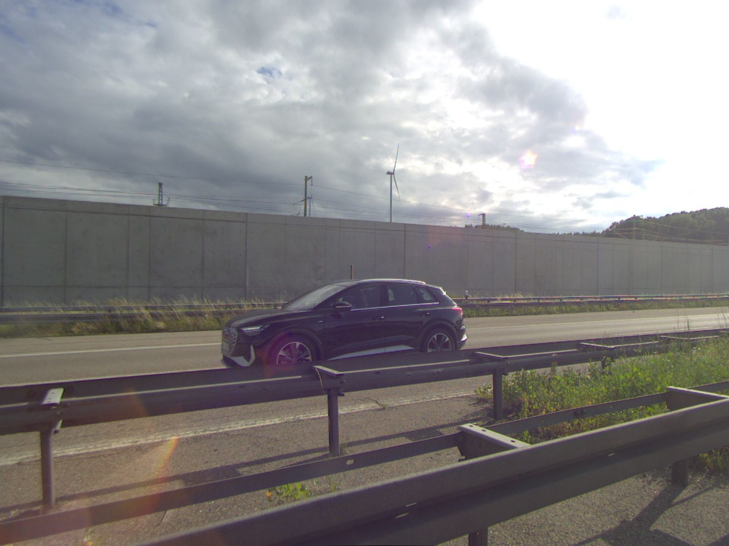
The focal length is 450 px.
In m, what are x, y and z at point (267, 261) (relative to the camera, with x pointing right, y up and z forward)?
(-5.27, 0.58, 24.77)

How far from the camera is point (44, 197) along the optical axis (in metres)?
20.2

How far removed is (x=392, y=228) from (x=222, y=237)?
10.4m

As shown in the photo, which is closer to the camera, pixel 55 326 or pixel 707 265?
pixel 55 326

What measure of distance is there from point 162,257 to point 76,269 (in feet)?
11.6

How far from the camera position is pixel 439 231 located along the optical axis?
30.3 meters

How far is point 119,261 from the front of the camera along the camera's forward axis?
70.5ft

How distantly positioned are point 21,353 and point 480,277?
2709 cm

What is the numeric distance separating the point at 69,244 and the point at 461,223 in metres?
22.6

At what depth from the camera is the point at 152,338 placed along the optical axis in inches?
495

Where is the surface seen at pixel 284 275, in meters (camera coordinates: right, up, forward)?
(-4.41, -0.15, 25.21)

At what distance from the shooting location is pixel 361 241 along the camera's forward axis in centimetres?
2746

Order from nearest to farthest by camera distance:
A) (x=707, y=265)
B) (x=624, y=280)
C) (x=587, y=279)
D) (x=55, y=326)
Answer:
(x=55, y=326), (x=587, y=279), (x=624, y=280), (x=707, y=265)

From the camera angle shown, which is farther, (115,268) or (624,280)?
(624,280)

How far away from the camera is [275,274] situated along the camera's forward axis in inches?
983

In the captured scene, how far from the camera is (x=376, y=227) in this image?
2796 centimetres

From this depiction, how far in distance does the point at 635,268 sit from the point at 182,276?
3903 cm

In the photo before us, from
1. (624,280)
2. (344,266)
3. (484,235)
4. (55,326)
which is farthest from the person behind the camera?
(624,280)

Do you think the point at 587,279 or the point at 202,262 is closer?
the point at 202,262

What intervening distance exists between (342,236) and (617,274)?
90.4ft

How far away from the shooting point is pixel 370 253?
27.7m

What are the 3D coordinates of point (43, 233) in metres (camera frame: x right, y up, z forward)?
(-13.91, 1.64, 20.17)

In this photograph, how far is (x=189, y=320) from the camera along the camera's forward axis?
56.3 feet
